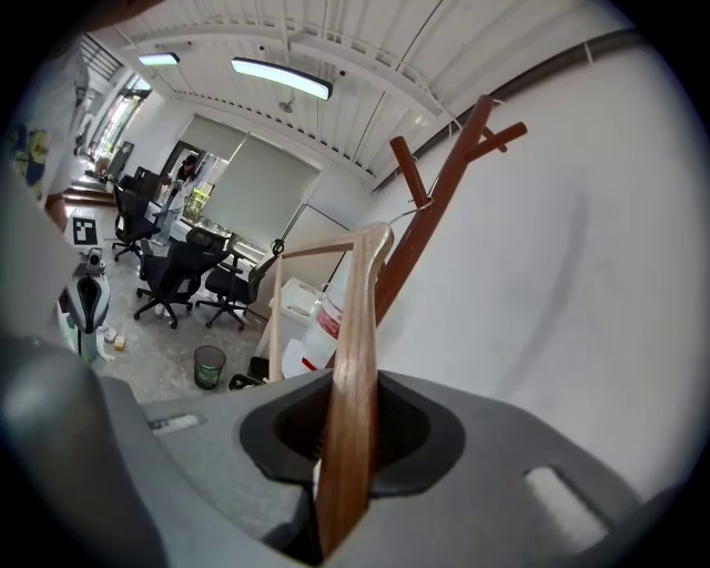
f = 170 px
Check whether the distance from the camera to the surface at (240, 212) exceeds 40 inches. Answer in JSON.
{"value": true}
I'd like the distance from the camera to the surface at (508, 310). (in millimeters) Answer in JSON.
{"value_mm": 284}
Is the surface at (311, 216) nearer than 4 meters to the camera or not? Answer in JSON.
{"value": true}
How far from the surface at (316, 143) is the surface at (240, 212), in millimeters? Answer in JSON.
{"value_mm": 1841}
